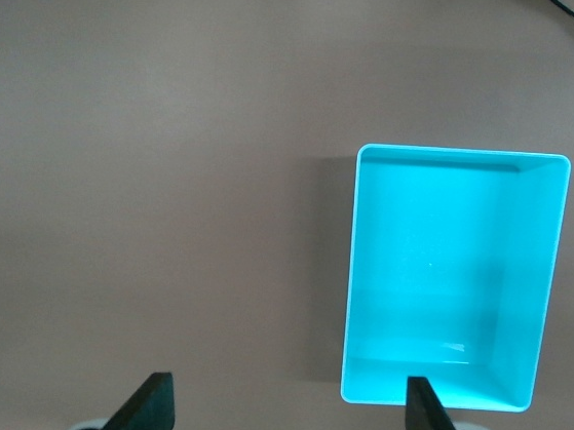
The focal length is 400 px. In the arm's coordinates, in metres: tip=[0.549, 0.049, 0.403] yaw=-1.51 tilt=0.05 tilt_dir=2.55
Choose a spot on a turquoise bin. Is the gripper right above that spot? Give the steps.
Turquoise bin: pixel (455, 232)
Where the gripper would land: (318, 236)
Gap right in the picture ≈ 0.193 m
Gap up in the picture ≈ 0.004 m
Picture right, in the arm's axes = (cos(yaw), sin(yaw)) = (cos(-1.51), sin(-1.51)) = (0.061, -0.998)
Picture up, in the arm's axes = (-sin(yaw), cos(yaw)) = (0.998, 0.061)
Move = gap right · picture right + gap up · picture up = 0.193 · (0.061, -0.998) + 0.004 · (0.998, 0.061) = (0.016, -0.192) m
Goal = tip + move = (0.549, 0.049) + (0.016, -0.192) = (0.565, -0.143) m
Distance to move = √(0.016² + (-0.192)²) = 0.193 m
Lined up (within 0.02 m)? 0.193 ≥ 0.02, so no
